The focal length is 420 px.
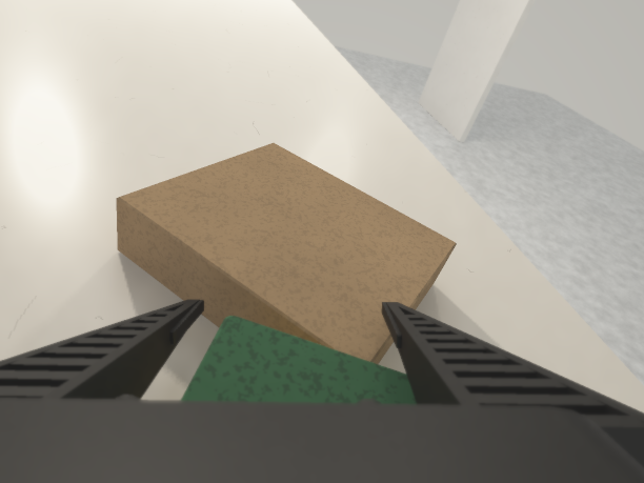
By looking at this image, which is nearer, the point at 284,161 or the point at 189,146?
the point at 284,161

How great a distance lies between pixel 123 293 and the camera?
17.2 centimetres

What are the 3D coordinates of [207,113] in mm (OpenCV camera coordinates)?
(-91, -102, 332)

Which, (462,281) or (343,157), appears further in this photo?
(343,157)

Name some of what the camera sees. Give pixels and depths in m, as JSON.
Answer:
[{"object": "box", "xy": [282, 248], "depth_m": 0.174}]

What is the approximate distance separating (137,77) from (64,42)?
0.278ft

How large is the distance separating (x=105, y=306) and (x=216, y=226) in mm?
53

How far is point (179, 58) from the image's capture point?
41.7 centimetres

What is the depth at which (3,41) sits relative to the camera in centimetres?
33.7

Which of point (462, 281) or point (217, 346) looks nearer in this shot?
point (217, 346)

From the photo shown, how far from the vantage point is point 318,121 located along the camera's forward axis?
14.99 inches

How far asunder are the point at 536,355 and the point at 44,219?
0.799 ft

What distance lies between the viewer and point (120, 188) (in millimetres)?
225

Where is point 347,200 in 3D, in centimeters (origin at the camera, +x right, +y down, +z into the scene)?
(1.3, -2.2, 22.0)

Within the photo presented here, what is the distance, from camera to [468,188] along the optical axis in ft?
7.827

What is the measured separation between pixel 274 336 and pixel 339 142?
0.259 m

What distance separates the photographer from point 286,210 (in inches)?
7.75

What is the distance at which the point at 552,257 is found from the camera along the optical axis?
2.008m
